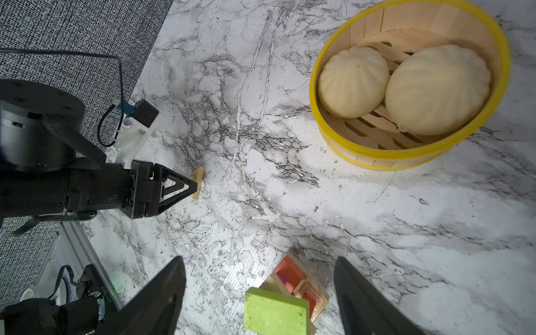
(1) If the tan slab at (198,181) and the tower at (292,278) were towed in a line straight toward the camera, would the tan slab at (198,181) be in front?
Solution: No.
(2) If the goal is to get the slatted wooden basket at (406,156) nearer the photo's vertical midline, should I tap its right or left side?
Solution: Right.
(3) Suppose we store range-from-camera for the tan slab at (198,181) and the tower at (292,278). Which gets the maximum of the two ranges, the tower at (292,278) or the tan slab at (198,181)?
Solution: The tan slab.
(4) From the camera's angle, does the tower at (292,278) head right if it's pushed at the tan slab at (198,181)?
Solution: No.
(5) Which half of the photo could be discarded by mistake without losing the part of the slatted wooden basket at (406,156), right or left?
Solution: Left.
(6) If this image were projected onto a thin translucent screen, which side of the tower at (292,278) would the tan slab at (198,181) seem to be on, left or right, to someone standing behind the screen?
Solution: Right.
